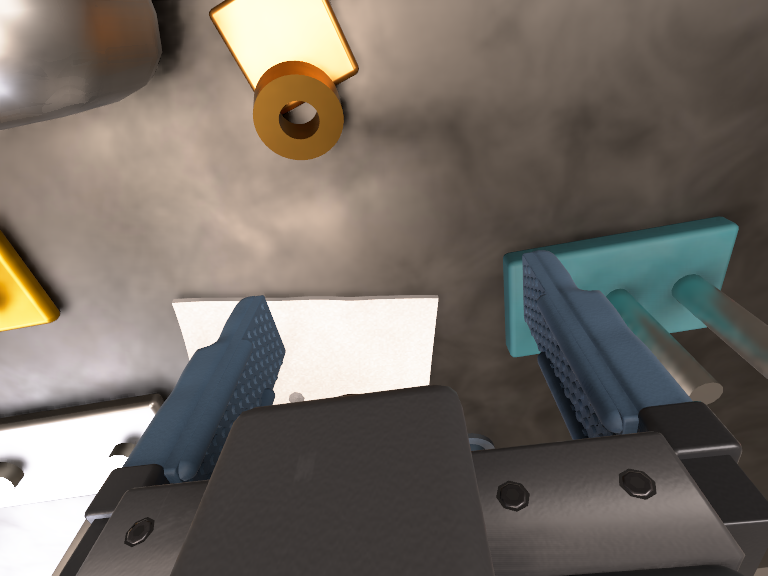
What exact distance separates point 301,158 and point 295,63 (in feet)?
0.147

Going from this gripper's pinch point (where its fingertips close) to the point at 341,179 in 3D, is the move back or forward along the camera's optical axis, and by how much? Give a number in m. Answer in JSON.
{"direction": "forward", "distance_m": 0.087}

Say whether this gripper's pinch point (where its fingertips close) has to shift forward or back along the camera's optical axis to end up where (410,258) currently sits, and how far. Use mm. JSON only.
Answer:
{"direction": "forward", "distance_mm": 116}

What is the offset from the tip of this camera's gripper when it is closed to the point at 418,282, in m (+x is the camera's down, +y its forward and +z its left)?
(-0.010, 0.126, -0.019)

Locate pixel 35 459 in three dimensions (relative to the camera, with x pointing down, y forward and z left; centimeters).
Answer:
(14.3, 34.6, 29.0)

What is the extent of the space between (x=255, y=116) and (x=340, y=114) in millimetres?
41

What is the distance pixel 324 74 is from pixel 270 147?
0.147 feet

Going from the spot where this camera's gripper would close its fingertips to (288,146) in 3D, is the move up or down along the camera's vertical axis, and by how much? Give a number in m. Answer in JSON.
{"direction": "up", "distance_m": 0.080}

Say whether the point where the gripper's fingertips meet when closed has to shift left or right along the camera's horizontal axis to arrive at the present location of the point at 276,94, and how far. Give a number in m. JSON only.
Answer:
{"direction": "left", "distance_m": 0.055}

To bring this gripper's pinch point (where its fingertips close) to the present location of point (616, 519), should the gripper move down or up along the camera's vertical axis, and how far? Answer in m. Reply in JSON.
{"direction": "down", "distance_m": 0.025}

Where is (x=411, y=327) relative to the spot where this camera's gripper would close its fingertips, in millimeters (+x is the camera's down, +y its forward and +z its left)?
(22, 141, -16)

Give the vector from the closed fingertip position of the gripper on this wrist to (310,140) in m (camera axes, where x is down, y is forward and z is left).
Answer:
(-0.083, 0.057, 0.042)

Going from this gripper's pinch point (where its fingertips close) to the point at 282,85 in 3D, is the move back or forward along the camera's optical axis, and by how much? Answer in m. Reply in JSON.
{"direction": "forward", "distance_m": 0.034}

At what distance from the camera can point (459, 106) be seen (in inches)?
8.90

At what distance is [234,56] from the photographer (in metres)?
0.204

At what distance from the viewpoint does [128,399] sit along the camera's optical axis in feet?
1.066

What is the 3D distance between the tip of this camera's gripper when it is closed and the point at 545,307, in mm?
58

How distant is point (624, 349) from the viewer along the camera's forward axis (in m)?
0.096

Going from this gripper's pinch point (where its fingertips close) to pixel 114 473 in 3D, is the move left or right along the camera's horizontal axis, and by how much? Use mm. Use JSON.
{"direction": "left", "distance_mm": 64}

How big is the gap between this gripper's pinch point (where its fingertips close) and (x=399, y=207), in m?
0.112
